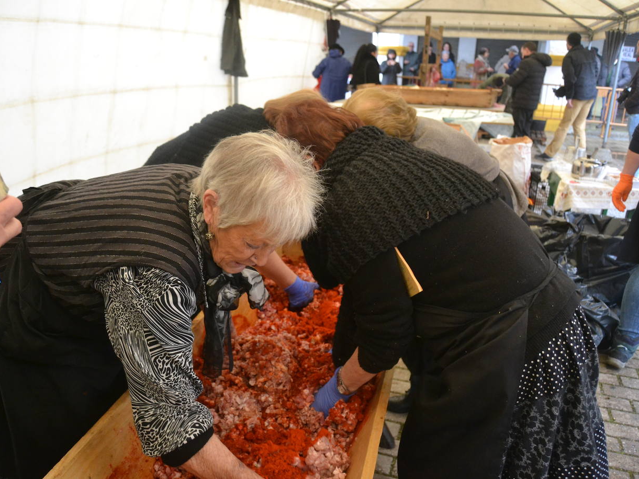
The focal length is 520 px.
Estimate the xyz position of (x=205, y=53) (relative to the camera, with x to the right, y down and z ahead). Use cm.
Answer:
(-132, -215, 601)

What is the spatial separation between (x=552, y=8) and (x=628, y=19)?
2255 mm

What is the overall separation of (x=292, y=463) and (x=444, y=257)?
75cm

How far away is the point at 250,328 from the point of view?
230cm

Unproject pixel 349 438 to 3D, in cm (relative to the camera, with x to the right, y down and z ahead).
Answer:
(10, 66, 174)

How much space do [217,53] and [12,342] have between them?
5603mm

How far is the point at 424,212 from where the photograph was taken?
1430mm

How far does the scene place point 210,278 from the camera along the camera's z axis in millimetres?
1388

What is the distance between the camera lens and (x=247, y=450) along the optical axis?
1.63 metres

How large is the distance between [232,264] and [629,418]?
2.58 metres

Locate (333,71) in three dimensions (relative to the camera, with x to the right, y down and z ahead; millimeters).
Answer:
(254, -3047, 9486)

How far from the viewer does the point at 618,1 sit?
902 cm

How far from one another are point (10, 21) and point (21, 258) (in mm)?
2259

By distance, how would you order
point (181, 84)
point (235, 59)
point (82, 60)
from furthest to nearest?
point (235, 59)
point (181, 84)
point (82, 60)

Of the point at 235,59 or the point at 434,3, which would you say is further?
the point at 434,3

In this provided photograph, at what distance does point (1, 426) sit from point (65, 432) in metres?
0.20

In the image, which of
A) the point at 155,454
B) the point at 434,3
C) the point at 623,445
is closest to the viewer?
the point at 155,454

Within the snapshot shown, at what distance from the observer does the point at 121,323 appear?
3.90 ft

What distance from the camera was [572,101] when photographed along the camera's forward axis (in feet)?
28.2

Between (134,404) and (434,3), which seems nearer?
(134,404)

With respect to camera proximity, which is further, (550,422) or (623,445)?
(623,445)

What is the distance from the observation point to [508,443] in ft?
5.09

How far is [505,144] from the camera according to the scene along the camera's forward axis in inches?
177
